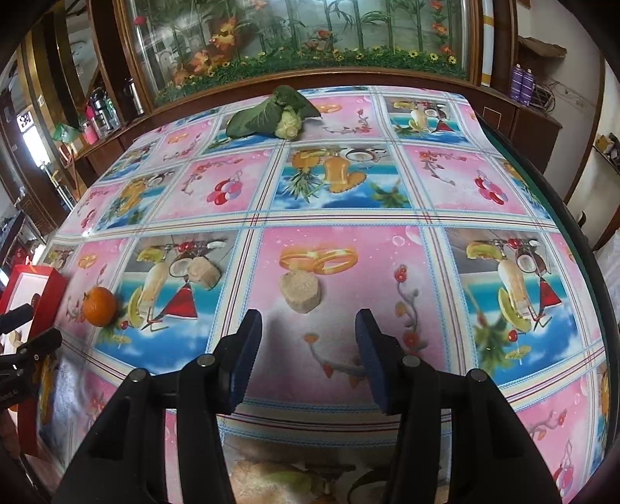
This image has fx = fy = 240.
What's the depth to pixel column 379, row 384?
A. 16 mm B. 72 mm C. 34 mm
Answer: B
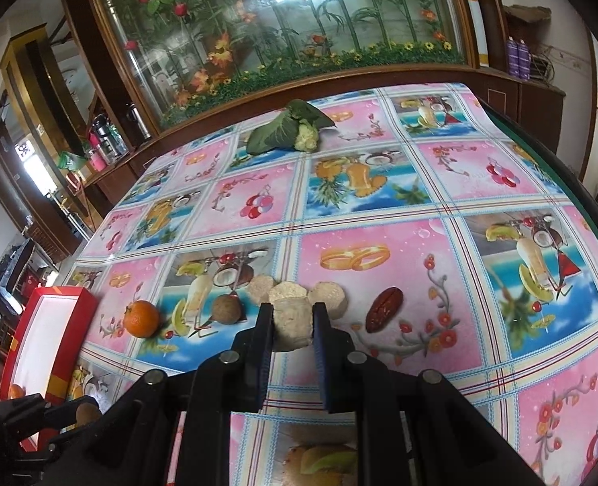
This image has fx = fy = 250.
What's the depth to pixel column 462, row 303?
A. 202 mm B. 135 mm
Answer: B
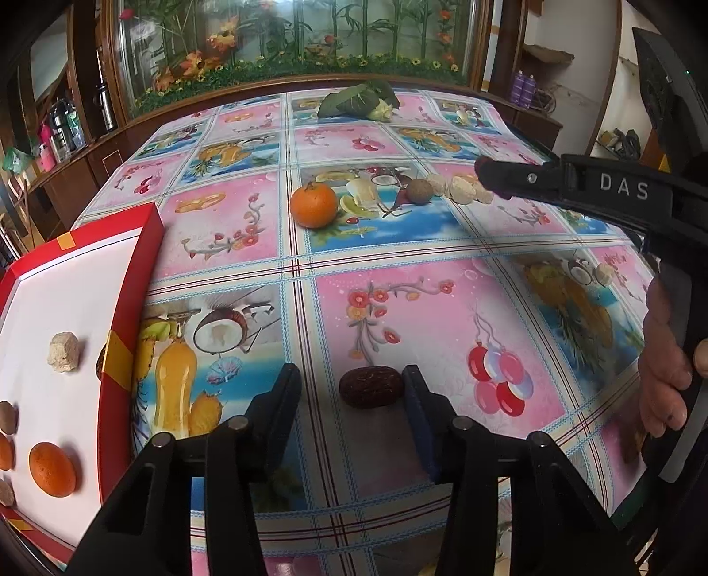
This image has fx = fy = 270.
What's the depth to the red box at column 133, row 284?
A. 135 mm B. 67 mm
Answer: A
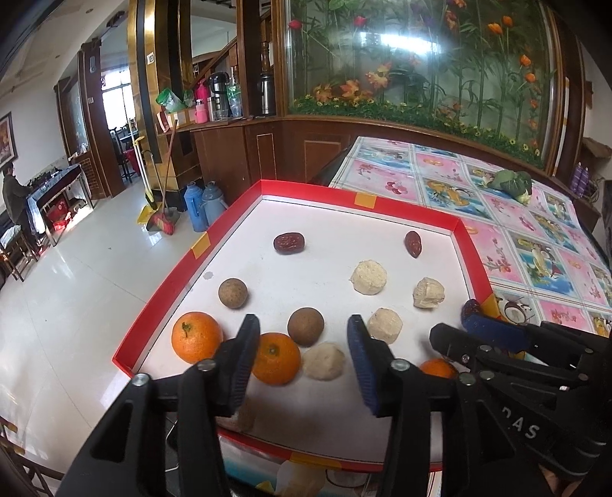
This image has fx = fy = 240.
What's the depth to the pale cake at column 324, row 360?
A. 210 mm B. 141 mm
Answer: B
